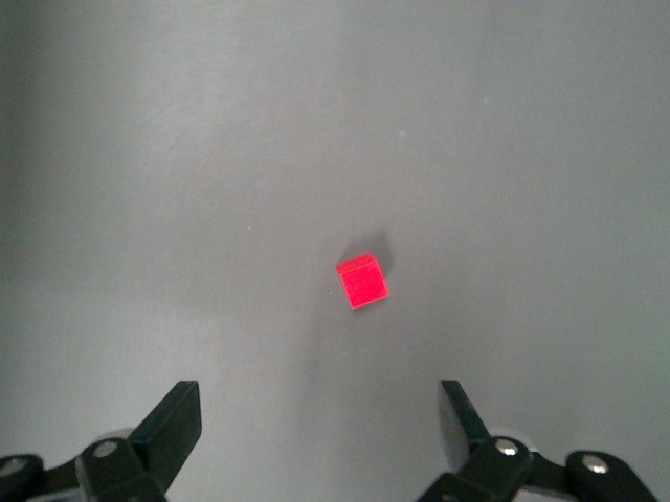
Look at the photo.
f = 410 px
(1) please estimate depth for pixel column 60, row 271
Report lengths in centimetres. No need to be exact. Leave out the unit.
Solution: 36
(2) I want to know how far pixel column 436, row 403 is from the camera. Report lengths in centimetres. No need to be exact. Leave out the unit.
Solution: 42
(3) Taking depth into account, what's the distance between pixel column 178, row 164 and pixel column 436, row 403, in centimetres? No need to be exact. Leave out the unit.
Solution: 35
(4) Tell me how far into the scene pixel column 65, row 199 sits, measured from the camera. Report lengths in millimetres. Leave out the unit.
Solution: 350
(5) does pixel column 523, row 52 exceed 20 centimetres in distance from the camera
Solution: Yes.
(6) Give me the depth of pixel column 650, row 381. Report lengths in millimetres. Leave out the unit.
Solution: 453
